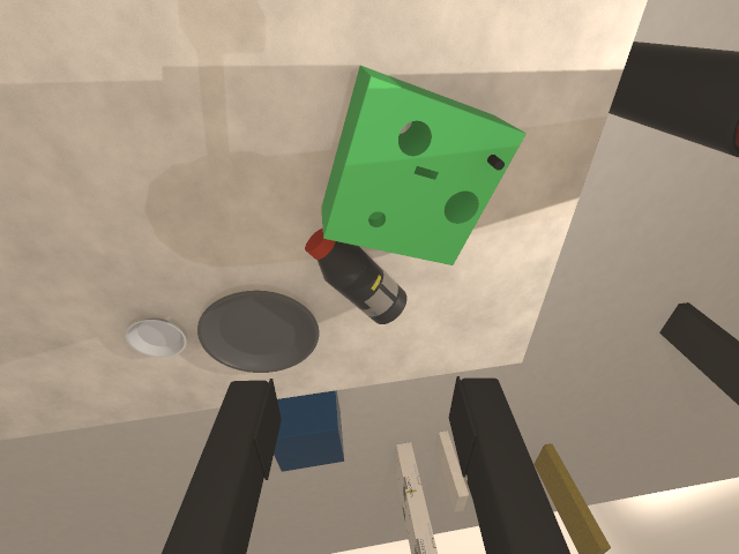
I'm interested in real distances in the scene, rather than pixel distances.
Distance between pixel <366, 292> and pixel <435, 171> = 142 mm
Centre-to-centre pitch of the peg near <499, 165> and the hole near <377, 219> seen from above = 105 mm
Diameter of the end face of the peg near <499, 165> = 8 mm
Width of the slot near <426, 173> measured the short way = 7 mm
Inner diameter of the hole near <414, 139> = 26 mm
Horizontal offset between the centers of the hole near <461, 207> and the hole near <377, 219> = 75 mm
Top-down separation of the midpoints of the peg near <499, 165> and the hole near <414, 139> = 68 mm
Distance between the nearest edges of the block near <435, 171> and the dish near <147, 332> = 222 mm
